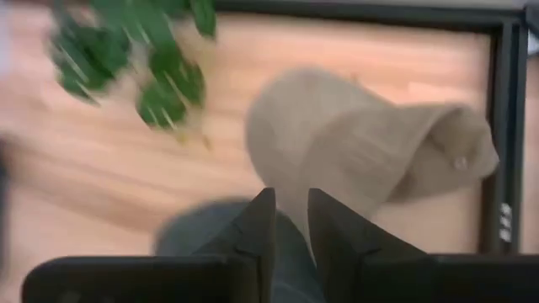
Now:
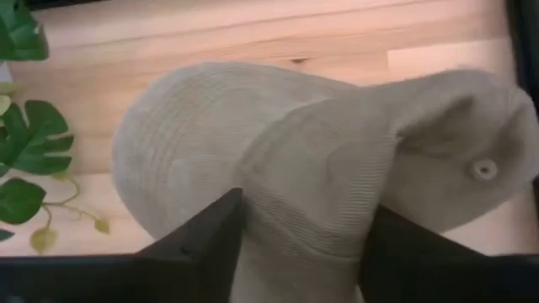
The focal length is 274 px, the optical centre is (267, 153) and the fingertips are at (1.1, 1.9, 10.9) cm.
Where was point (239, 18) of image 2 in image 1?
[328, 44]
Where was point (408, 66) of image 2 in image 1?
[420, 93]
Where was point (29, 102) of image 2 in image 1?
[194, 62]
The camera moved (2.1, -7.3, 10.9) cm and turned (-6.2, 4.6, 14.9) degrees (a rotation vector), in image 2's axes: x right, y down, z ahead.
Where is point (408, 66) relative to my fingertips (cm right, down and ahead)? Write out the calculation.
In image 1: (420, 93)
Lens distortion: small
Corrected for the turn = (420, 93) rotated by (6.2, -4.6, -14.9) degrees = (374, 29)
Parallax in y = 29 − 66 = -37 px
Pixels from centre = 29 − 153 = -124 px
Depth = (focal length × move down − pixels from centre × move ahead) ÷ parallax = (274 × (-7.3) − (-124) × 10.9) ÷ (-37) = (-2000.2 − (-1351.6)) ÷ (-37) = -648.6 ÷ (-37) = 17.5 cm
Right of the camera = (x − centre x) × depth ÷ focal length = (408 − 267) × 17.5 ÷ 274 = 9.0 cm
Down from the camera = (y − centre y) × depth ÷ focal length = (66 − 153) × 17.5 ÷ 274 = -5.6 cm
Offset = (right, down, depth) − fingertips = (9.0, -5.6, 17.5) − (1.1, 1.9, 10.9) = (7.9, -7.5, 6.6) cm
Would the fingertips close on that exact spot? no
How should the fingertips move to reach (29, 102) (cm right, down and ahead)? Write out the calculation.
In image 1: (194, 62)
Lens distortion: small
Corrected for the turn = (194, 62) rotated by (6.2, -4.6, -14.9) degrees = (140, 52)
Parallax in x = 140 − 29 = 111 px
Pixels from centre = 140 − 267 = -127 px
Depth = (focal length × move right − pixels from centre × move ahead) ÷ parallax = (274 × 2.1 − (-127) × 10.9) ÷ 111 = (575.4 − (-1384.3)) ÷ 111 = 1959.7 ÷ 111 = 17.7 cm
Right of the camera ≈ -15.6 cm
Down from the camera ≈ -3.4 cm
Offset = (right, down, depth) − fingertips = (-15.6, -3.4, 17.7) − (1.1, 1.9, 10.9) = (-16.7, -5.3, 6.8) cm
Would the fingertips close on that exact spot? no
